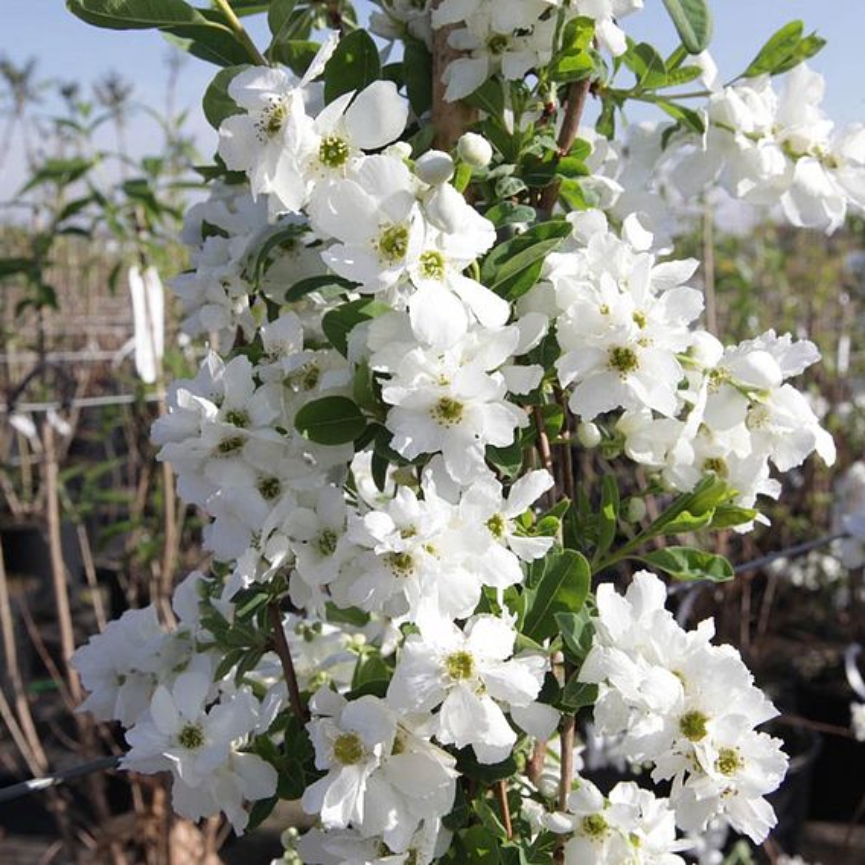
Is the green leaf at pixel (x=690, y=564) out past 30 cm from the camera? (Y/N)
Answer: Y
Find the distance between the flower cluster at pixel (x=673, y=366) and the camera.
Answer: The distance from the camera to the flower cluster at pixel (x=673, y=366) is 46.2 cm.
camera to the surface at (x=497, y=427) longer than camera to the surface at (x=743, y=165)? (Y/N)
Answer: N
